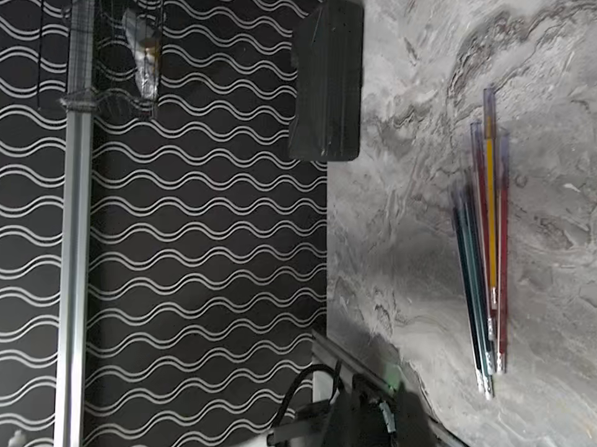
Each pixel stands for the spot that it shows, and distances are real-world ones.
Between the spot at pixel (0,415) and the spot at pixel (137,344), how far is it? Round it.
~17 cm
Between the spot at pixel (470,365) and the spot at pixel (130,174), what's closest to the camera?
The spot at pixel (470,365)
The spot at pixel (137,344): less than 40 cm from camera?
Nope
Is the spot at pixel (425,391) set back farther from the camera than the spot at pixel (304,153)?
Nope
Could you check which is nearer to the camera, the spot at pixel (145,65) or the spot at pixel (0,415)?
The spot at pixel (145,65)
